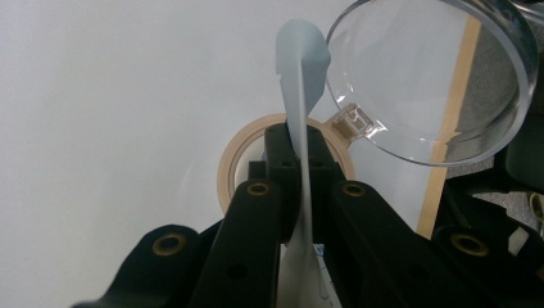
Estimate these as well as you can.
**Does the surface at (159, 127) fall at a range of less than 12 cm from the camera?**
no

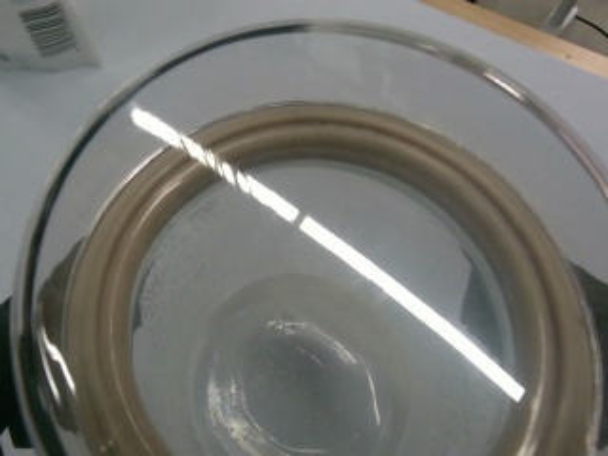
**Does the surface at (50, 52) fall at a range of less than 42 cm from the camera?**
yes

